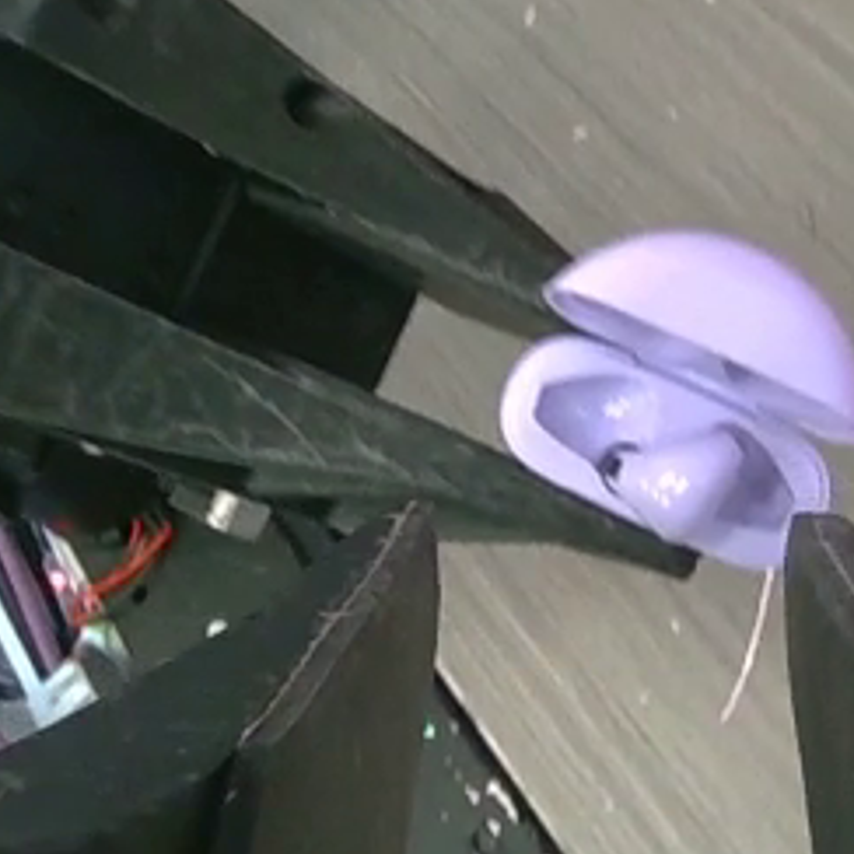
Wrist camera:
**Reading the picture downward from its upper edge, which comes last, the lid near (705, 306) or the earbud near (673, 484)?**
The earbud

**Going from the top of the image toward the bottom, which do you get to later: the lid or the earbud near (673, 484)?**
The earbud

